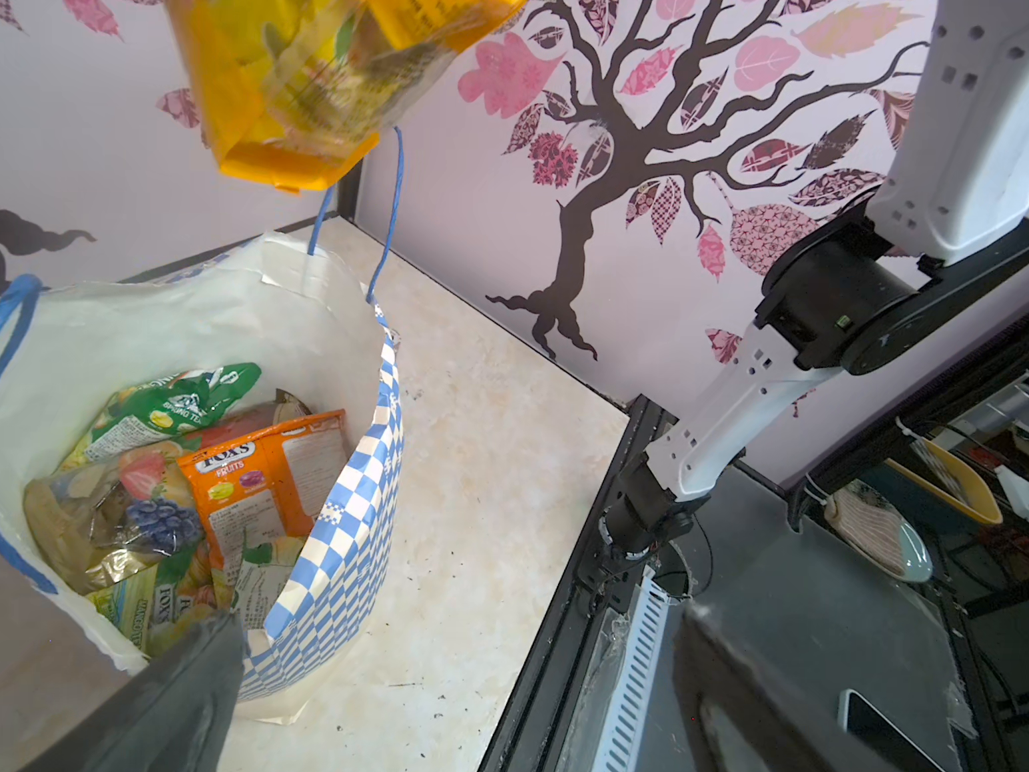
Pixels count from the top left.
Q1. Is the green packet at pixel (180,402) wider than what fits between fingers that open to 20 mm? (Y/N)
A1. Y

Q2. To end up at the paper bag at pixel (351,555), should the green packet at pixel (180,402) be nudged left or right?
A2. right

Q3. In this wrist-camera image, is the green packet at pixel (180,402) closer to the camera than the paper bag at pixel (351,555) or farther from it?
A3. farther

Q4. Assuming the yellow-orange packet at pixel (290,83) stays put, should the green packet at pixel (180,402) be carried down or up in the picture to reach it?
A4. up

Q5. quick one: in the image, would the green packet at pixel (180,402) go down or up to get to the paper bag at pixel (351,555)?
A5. down

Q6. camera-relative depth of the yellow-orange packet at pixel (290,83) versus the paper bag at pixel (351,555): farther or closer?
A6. closer

